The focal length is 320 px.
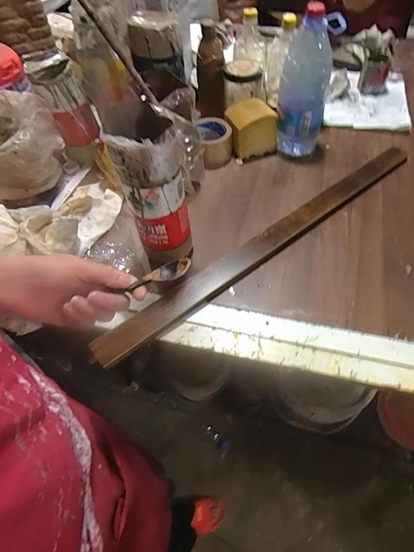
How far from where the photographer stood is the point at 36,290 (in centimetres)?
32.6

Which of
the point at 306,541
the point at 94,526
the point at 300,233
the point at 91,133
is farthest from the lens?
the point at 306,541

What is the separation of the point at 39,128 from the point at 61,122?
0.238ft

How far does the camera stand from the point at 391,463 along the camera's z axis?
1015 mm

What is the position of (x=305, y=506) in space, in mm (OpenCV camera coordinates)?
(343, 796, 1005)

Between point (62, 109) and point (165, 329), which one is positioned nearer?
point (165, 329)

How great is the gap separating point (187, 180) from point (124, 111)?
0.116m

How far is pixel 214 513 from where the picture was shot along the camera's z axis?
0.981m

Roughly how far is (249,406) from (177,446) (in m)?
0.306

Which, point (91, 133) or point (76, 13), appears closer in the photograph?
point (76, 13)

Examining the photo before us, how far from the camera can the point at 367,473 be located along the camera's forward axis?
102.5 centimetres

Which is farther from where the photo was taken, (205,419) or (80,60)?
(205,419)

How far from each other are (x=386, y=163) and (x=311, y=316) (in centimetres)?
41.4

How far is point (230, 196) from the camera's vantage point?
2.194 ft

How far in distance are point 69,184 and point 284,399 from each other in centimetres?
78.4

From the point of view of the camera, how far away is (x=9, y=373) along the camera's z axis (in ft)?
0.812

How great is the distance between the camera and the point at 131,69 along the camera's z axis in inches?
24.46

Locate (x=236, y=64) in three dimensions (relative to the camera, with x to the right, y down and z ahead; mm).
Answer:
(74, -475, 746)

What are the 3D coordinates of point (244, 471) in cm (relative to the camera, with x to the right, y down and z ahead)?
(13.9, 70.3, 107.2)

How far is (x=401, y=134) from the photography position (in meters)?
0.753

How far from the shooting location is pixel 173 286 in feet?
1.743

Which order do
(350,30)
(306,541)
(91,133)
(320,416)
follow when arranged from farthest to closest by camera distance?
1. (350,30)
2. (306,541)
3. (320,416)
4. (91,133)

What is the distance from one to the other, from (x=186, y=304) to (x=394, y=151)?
586mm
